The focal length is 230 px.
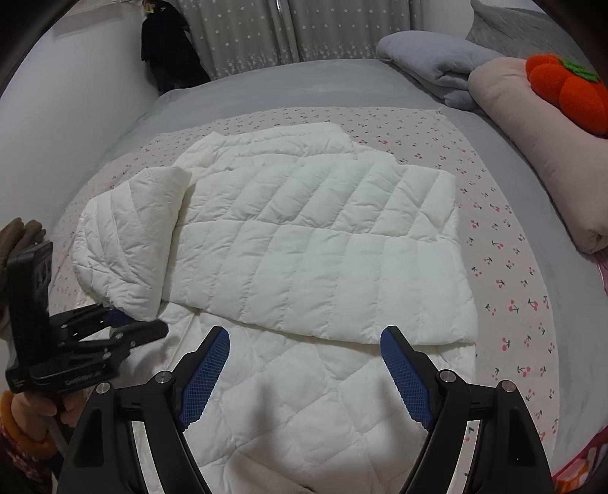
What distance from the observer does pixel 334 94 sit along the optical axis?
0.489m

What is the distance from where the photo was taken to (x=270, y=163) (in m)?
0.257

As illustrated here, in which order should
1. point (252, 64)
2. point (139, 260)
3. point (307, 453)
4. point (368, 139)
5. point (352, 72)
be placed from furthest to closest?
1. point (252, 64)
2. point (352, 72)
3. point (368, 139)
4. point (139, 260)
5. point (307, 453)

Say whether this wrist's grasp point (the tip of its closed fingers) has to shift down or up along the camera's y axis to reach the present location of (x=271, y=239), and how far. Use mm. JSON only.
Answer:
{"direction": "up", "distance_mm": 57}

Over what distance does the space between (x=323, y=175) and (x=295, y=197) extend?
41 millimetres

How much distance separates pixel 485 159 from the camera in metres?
0.290

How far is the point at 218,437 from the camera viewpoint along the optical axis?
0.137 meters

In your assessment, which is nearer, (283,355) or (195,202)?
(283,355)

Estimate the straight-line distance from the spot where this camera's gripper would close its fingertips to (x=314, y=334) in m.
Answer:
0.054

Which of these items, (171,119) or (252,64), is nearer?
(171,119)

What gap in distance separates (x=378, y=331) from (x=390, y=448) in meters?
0.099

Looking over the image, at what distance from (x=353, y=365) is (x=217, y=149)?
12.85 inches

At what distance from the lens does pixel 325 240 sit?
208 mm

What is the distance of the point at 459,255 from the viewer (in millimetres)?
187

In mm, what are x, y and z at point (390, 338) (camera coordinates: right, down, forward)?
(41, 37, 102)

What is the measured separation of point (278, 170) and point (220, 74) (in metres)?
2.098

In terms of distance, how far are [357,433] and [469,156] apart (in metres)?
0.425

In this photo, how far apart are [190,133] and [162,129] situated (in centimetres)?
21.9

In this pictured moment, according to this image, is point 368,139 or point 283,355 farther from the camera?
point 368,139

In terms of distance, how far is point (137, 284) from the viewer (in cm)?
20.1

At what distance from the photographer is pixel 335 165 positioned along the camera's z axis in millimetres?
245

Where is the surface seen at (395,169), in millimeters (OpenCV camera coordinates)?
(106, -108, 244)

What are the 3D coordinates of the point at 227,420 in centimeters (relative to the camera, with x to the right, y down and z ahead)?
(-6.1, 12.7, 14.6)

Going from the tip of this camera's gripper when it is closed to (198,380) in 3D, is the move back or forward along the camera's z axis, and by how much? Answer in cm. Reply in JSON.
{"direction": "back", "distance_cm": 5.4}

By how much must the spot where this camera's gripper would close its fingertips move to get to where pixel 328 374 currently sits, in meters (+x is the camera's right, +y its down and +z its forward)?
(0.017, 0.051, 0.037)

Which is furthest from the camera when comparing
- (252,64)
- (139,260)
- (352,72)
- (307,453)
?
(252,64)

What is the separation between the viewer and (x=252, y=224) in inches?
8.64
